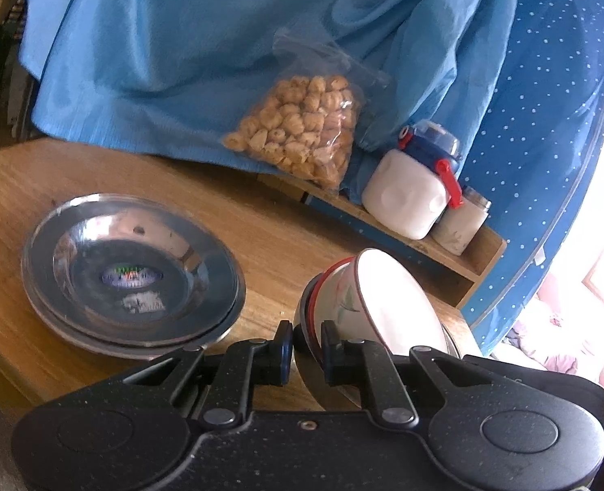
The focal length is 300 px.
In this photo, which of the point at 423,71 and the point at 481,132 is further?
the point at 481,132

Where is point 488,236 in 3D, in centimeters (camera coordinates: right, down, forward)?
(31.6, -1.7, 44.6)

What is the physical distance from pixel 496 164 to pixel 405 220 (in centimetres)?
25.5

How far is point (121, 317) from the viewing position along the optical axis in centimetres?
16.5

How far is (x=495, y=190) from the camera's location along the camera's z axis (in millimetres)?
481

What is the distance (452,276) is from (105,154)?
1.990 ft

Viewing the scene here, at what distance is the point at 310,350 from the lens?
0.128 m

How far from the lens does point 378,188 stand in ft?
1.311

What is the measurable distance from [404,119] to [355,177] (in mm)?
114

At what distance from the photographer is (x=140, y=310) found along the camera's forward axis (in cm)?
17.9

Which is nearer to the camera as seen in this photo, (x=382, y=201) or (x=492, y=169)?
(x=382, y=201)

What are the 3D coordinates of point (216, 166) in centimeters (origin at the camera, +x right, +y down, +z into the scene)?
(-15.1, -14.0, 50.9)

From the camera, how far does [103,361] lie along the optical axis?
142 mm

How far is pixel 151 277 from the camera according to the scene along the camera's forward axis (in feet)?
0.685

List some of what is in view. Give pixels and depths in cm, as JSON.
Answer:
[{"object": "table", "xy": [273, 235], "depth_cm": 38.7}, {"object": "white bowl", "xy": [387, 296], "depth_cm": 14.8}, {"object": "snack bag", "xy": [305, 129], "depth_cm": 36.9}]

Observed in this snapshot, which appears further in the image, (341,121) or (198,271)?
(341,121)

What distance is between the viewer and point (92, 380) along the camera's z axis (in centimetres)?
12.7
